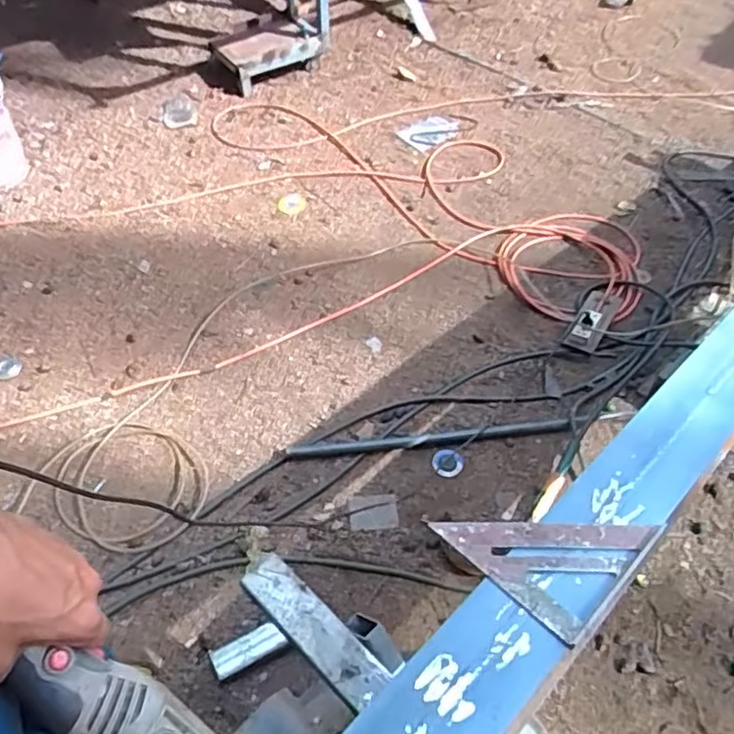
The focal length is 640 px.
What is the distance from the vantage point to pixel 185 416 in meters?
1.62

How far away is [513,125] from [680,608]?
1850 millimetres

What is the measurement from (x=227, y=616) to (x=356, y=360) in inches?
28.97

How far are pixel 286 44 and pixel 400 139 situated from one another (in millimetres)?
676

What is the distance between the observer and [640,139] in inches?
96.69

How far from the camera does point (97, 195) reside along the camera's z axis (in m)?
2.19

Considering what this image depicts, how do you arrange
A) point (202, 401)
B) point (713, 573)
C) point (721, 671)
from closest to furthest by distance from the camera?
1. point (721, 671)
2. point (713, 573)
3. point (202, 401)

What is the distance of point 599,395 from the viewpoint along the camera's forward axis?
5.529 feet

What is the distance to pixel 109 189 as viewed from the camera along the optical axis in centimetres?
220.6

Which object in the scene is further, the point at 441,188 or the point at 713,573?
the point at 441,188

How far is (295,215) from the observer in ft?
6.98

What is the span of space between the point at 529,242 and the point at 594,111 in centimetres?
87.3

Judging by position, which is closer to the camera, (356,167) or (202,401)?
(202,401)

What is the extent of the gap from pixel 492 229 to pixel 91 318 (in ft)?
4.17

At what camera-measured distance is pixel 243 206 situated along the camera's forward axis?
218.9 cm

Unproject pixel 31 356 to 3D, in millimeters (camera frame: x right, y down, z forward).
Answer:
(-913, -30, 1748)

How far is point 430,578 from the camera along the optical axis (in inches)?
53.49

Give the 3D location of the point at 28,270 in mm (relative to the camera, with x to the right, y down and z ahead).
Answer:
(-1026, -291, 1951)

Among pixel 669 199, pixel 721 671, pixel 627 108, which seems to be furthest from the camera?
pixel 627 108

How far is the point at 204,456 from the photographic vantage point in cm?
154.6

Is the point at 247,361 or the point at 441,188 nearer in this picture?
the point at 247,361

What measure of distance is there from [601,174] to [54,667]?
7.710 feet

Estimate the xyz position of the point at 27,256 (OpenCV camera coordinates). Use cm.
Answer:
(-105.5, -34.4, 200.2)
